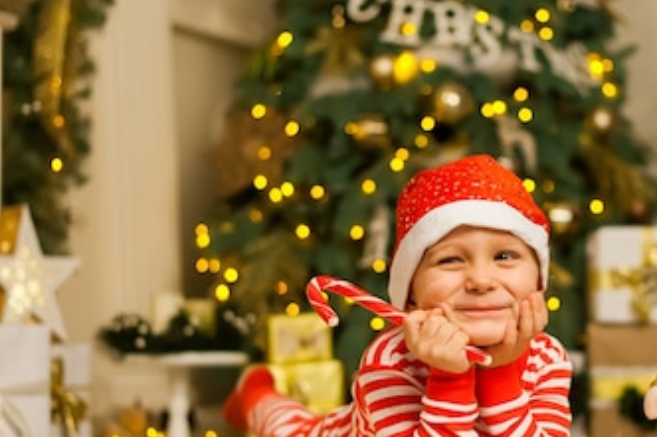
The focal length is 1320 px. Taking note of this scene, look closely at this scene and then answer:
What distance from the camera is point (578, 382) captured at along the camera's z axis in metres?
3.62

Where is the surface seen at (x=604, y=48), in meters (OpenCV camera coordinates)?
(0.89, -0.55, 4.21)

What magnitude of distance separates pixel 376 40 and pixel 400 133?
286 mm

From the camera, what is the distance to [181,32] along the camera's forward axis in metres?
4.31

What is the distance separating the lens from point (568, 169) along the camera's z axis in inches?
148

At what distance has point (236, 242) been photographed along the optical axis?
380 centimetres

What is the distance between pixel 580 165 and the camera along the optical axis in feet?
13.1

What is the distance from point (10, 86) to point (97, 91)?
339mm

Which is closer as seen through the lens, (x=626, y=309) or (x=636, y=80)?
(x=626, y=309)

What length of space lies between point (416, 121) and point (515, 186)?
1.62 m

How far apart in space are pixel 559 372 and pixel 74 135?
1.94 metres

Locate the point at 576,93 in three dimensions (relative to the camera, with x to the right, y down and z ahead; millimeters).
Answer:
(711, -358, 3766)

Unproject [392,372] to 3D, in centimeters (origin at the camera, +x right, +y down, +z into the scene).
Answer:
(10, 24, 202)

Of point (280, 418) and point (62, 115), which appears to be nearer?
point (280, 418)

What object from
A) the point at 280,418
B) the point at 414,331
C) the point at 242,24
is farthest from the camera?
the point at 242,24

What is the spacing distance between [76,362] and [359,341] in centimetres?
74

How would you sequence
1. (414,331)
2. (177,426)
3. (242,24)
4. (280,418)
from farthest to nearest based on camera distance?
(242,24), (177,426), (280,418), (414,331)

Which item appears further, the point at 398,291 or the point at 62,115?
the point at 62,115

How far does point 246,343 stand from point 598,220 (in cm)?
108

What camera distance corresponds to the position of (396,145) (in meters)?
3.65

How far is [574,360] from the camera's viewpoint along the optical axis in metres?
3.57

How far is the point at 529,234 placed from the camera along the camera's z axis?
2011 mm

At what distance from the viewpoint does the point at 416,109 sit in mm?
3655
